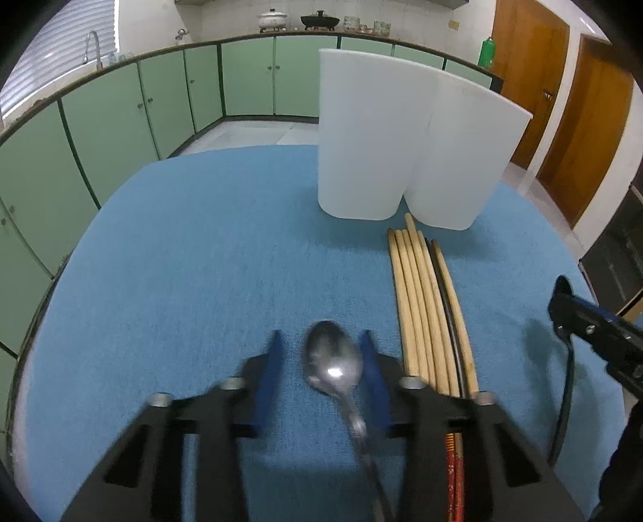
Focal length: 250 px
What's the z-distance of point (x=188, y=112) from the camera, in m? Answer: Estimated at 1.223 metres.
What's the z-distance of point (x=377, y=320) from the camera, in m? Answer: Estimated at 0.139 metres.
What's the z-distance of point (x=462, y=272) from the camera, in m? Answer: Estimated at 0.166 metres.
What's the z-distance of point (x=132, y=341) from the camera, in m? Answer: Estimated at 0.115 metres.
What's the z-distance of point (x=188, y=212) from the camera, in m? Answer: Estimated at 0.187 metres.
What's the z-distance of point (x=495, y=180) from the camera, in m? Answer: Estimated at 0.144 metres.
